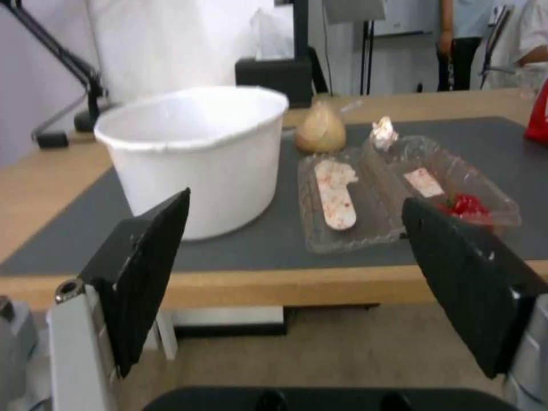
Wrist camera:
### Could you tell me how far apart the small tissue wad at (x=383, y=133) and the point at (x=222, y=245) really are? [meters]
approximately 0.324 m

### What's nearer the camera in this picture, the small tissue wad at (x=383, y=133) or the point at (x=197, y=24)?
the small tissue wad at (x=383, y=133)

### closer to camera: the point at (x=331, y=178) or the point at (x=196, y=189)?
the point at (x=196, y=189)

### depth of the point at (x=385, y=271)
[meters]
approximately 0.259 m

### Can you see whether the point at (x=317, y=222) or the point at (x=510, y=56) is farther from the camera?
the point at (x=510, y=56)

### Checking: how far is the point at (x=222, y=245) from my camera right now? [meters]
approximately 0.298 m

### What's the spatial distance between the point at (x=196, y=189) and the point at (x=510, y=56)? [meters]
approximately 2.412 m

